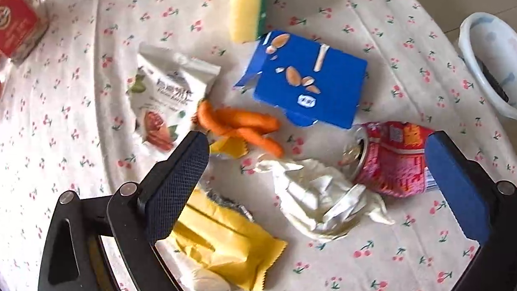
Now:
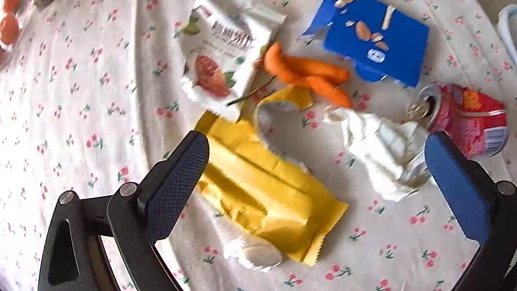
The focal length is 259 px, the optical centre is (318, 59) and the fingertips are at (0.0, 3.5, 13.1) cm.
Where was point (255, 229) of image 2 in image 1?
[207, 263]
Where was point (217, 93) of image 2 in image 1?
[163, 147]
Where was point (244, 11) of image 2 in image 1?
[181, 66]
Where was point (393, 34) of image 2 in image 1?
[326, 75]
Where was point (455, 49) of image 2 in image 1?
[401, 78]
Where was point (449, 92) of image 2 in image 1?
[381, 134]
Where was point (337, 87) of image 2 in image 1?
[266, 137]
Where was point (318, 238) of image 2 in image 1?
[261, 272]
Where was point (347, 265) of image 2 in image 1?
out of view
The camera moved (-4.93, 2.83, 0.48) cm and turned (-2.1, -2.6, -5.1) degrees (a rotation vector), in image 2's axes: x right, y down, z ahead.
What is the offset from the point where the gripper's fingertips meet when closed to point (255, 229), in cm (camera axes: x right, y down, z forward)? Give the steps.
Match in image 1: (207, 263)
Lens distortion: too large to triangulate
Depth ≈ 14.1 cm
Right of the camera ≈ -4.2 cm
Down from the camera ≈ 11.2 cm
From the fingertips = (right, down, depth) - fingertips = (-4.2, 11.2, 14.1) - (0.0, 3.5, 13.1) = (-4.2, 7.7, 1.0) cm
Is that point where the fingertips would close? no
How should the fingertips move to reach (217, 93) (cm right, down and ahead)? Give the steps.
Match in image 1: (163, 147)
Lens distortion: too large to triangulate
Depth ≈ 17.6 cm
Right of the camera ≈ -7.3 cm
Down from the camera ≈ 2.5 cm
From the fingertips = (right, down, depth) - fingertips = (-7.3, 2.5, 17.6) - (0.0, 3.5, 13.1) = (-7.3, -1.0, 4.5) cm
Is that point where the fingertips would close? no
